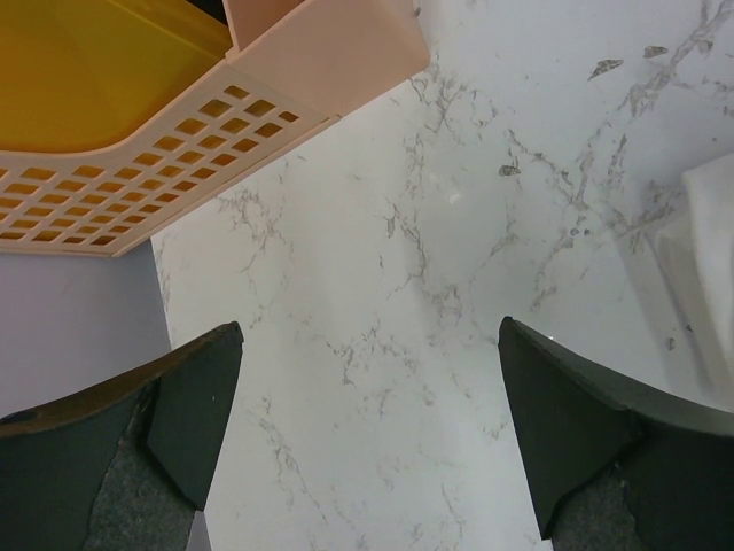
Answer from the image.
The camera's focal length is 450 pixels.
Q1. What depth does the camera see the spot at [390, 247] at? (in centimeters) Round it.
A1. Around 27 cm

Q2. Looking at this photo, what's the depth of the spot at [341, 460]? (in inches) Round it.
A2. Around 11 in

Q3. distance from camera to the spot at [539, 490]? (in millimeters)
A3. Around 114 mm

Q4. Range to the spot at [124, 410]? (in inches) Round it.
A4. Around 3 in

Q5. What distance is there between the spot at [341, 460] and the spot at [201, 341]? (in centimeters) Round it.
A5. Around 19 cm

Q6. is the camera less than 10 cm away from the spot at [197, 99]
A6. No

